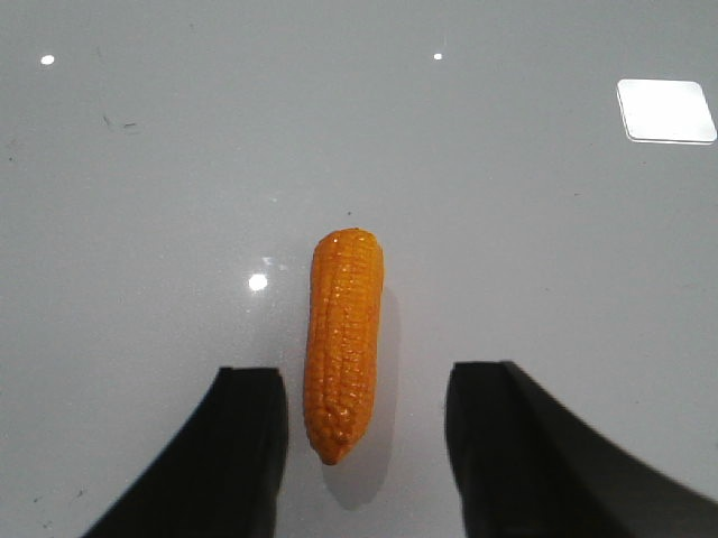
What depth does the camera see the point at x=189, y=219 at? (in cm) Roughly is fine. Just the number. 39
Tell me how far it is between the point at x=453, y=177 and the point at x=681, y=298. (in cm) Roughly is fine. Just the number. 17
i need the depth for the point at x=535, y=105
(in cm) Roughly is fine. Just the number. 45
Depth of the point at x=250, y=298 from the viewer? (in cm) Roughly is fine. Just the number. 36
